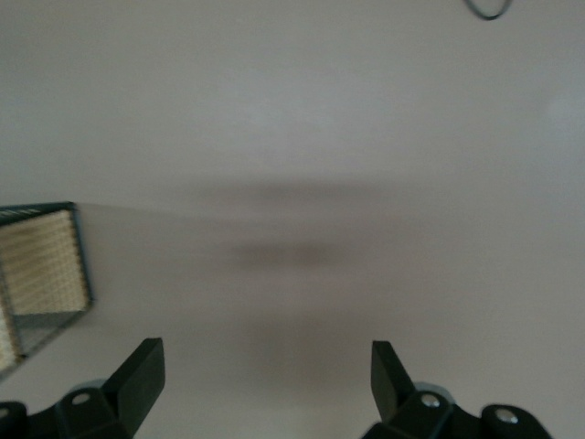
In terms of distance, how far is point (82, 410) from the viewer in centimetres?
10.1

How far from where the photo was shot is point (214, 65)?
0.465 meters

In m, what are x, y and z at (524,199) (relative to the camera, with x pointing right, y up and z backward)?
(0.333, 0.031, -0.510)

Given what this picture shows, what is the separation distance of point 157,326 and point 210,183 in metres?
0.240

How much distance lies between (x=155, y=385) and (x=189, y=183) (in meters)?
0.387

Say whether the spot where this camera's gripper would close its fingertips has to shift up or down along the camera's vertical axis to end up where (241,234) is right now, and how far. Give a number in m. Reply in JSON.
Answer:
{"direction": "up", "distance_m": 0.040}

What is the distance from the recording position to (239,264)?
0.524 metres

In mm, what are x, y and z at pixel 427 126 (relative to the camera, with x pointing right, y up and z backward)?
(183, 130, -486)

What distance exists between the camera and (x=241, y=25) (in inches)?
17.91

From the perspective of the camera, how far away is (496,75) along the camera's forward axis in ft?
1.551

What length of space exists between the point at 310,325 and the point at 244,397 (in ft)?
0.547

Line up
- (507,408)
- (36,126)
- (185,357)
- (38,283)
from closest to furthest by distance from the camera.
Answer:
(507,408) < (38,283) < (36,126) < (185,357)

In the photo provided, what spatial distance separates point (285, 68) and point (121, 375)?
433 millimetres

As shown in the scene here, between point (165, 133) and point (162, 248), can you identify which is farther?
point (162, 248)

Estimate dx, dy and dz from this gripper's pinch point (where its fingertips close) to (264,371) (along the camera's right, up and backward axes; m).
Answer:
(-0.037, -0.181, -0.398)

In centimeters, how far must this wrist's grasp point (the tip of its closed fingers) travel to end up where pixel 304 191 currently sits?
35.4

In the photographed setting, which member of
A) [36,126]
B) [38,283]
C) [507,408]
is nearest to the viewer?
[507,408]

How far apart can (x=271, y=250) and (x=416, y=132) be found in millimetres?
263

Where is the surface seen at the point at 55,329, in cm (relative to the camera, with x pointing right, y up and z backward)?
(-34.4, -15.6, -50.3)

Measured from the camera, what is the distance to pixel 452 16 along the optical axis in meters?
0.457

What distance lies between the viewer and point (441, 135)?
0.489 meters

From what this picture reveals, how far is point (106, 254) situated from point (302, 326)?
1.020 feet

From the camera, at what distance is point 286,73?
468 millimetres

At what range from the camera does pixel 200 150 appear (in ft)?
1.600

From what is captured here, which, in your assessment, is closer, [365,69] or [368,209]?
[365,69]

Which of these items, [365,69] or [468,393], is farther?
[468,393]

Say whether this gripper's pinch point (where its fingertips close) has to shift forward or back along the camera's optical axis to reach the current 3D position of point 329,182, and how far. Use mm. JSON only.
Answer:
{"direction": "forward", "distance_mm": 336}
